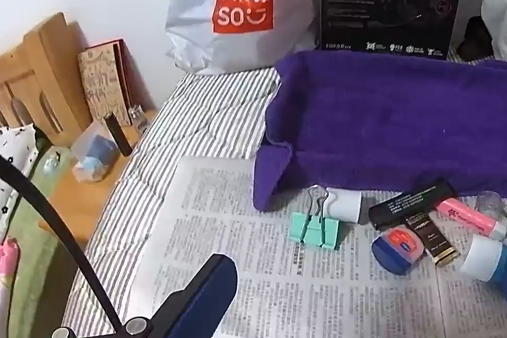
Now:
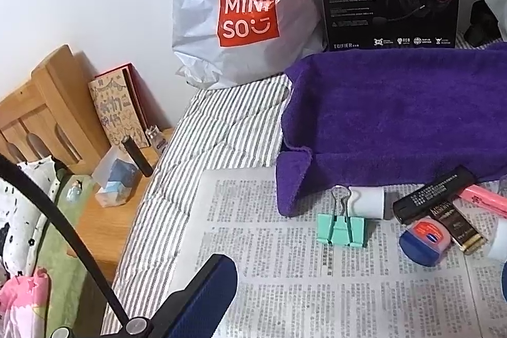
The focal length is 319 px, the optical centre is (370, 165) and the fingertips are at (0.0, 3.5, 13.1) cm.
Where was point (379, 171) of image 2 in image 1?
[359, 175]
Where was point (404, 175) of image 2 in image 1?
[384, 182]
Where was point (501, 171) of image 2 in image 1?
[480, 187]
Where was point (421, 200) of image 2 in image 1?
[397, 208]
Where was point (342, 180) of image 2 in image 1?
[320, 180]
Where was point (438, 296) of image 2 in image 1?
[406, 306]
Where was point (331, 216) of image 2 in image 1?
[305, 215]
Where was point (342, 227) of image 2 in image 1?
[316, 227]
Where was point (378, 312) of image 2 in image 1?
[345, 316]
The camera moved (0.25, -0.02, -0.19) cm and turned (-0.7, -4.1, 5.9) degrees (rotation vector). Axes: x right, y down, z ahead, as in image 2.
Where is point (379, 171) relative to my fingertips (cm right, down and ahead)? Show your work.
Match in image 1: (359, 175)
Lens distortion: small
Without the rotation = (359, 175) rotated by (0.7, 4.1, -5.9) degrees = (383, 171)
Parallax in x = 383 - 379 = 4 px, too small to triangulate
Depth ~ 29.9 cm
Right of the camera = (x - centre x) * depth / focal length = (379 - 370) * 29.9 / 319 = 0.8 cm
Down from the camera = (y - centre y) * depth / focal length = (171 - 165) * 29.9 / 319 = 0.6 cm
Offset = (right, down, depth) - fingertips = (0.8, 0.6, 29.9) - (0.0, 3.5, 13.1) = (0.8, -2.9, 16.8) cm
Between the fingers? no
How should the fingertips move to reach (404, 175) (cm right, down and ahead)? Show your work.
Match in image 1: (384, 182)
Lens distortion: small
Without the rotation = (384, 182) rotated by (0.7, 4.1, -5.9) degrees = (408, 175)
Parallax in x = 408 - 404 = 4 px, too small to triangulate
Depth ~ 30.1 cm
Right of the camera = (x - centre x) * depth / focal length = (404 - 370) * 30.1 / 319 = 3.2 cm
Down from the camera = (y - centre y) * depth / focal length = (175 - 165) * 30.1 / 319 = 0.9 cm
Offset = (right, down, depth) - fingertips = (3.2, 0.9, 30.1) - (0.0, 3.5, 13.1) = (3.2, -2.6, 17.0) cm
Between the fingers? no
